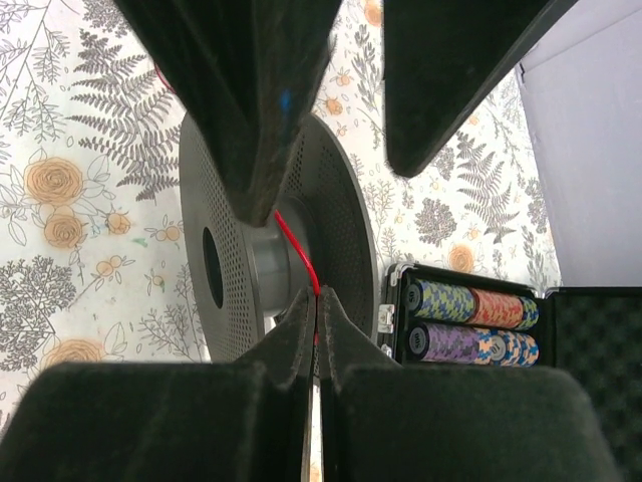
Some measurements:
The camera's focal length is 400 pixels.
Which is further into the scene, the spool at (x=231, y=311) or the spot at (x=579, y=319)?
spot at (x=579, y=319)
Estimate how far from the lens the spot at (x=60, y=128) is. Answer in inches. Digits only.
12.7
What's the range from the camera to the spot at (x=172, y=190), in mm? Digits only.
352
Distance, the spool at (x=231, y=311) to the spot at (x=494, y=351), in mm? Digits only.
360
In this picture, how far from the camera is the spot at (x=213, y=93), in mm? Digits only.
76
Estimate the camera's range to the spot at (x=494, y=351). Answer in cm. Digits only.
45.0
